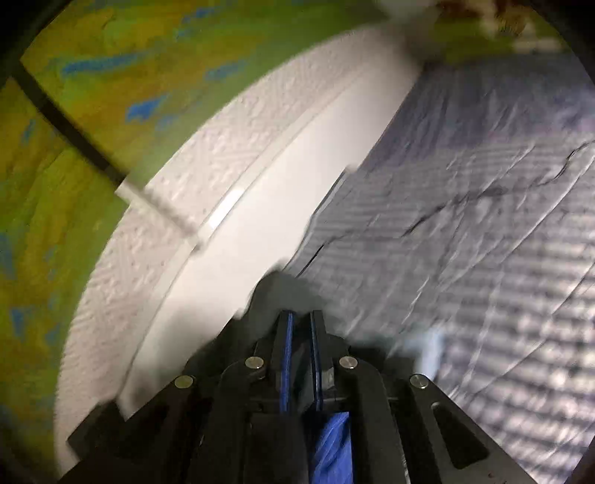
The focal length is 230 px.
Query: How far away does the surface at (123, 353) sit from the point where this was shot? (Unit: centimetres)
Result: 37.9 centimetres
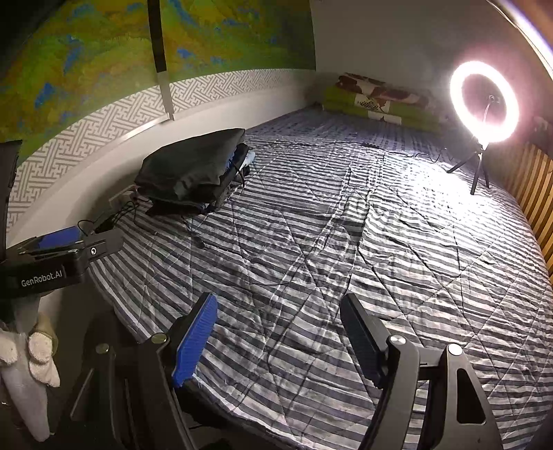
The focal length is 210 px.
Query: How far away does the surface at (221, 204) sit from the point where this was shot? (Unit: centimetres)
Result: 52.7 centimetres
